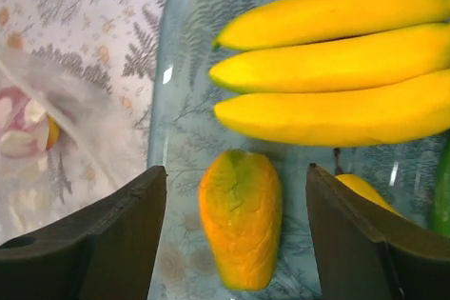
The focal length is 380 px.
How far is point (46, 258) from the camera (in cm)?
5.8
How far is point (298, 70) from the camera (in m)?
0.246
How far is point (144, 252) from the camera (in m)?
0.113
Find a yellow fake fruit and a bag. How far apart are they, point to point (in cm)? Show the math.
Yellow fake fruit: at (240, 188), depth ≈ 26.2 cm
Bag: at (47, 147), depth ≈ 36.8 cm
Offset in the image plane ≈ 19.2 cm
Depth offset = 36.8 - 26.2 = 10.6 cm
Total distance = √(offset in the image plane² + depth offset²) = √(19.2² + 10.6²) = 21.9 cm
